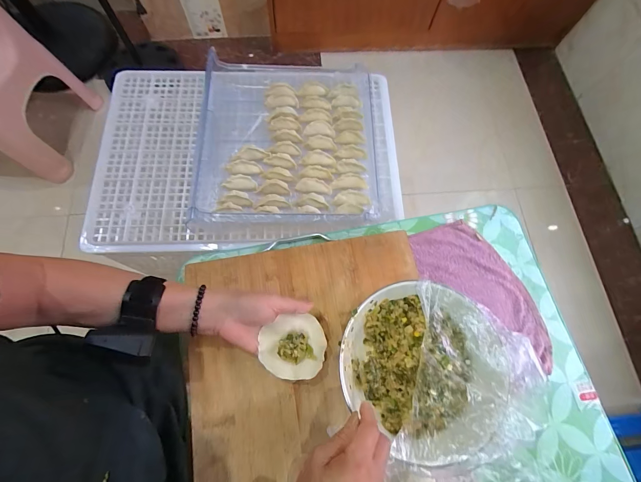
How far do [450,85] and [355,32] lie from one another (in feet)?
1.552

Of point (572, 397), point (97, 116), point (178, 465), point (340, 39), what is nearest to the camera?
point (178, 465)

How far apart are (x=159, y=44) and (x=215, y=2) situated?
0.923ft

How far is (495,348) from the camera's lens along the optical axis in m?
0.363

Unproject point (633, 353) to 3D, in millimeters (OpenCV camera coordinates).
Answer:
(1040, 373, 1001)

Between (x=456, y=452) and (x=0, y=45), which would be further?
(x=0, y=45)

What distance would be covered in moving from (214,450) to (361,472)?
9.06 inches

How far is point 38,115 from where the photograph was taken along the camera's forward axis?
1073 millimetres

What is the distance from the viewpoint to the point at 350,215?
22.97 inches

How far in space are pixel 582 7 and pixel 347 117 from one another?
1251 mm

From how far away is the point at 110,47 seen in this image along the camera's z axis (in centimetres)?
113.9

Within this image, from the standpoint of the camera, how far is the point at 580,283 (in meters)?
1.051

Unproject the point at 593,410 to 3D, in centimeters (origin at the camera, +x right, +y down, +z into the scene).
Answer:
(40.5, 25.2, 44.8)

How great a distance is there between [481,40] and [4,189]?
1.863 metres

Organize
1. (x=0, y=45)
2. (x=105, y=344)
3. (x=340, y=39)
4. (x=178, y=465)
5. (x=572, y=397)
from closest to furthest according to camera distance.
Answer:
(x=105, y=344) → (x=178, y=465) → (x=572, y=397) → (x=0, y=45) → (x=340, y=39)

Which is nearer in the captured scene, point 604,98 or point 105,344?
point 105,344

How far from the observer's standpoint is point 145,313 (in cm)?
33.0

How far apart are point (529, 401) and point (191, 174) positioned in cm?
68.4

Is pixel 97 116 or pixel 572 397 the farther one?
pixel 97 116

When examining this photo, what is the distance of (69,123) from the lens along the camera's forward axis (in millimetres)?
1083

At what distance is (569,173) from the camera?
3.912 feet

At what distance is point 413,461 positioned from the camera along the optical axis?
1.071 ft

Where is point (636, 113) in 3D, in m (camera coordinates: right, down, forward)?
(1.148, -0.464, 1.096)
